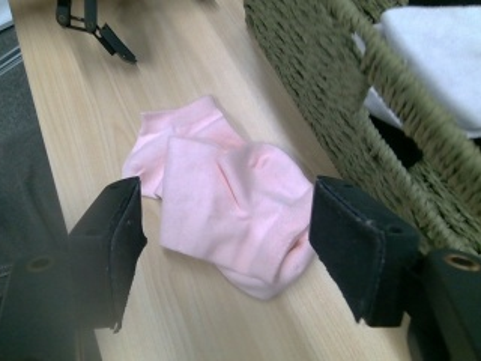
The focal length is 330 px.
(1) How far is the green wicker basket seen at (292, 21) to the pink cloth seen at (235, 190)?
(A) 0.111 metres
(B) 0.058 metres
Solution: (A) 0.111 metres
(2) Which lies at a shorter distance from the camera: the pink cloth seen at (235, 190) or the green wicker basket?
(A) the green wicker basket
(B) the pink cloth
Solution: (A) the green wicker basket
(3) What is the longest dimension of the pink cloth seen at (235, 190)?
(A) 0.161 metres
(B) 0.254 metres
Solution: (A) 0.161 metres
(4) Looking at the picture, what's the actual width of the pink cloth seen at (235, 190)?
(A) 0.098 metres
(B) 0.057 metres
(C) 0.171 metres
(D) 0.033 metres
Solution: (A) 0.098 metres
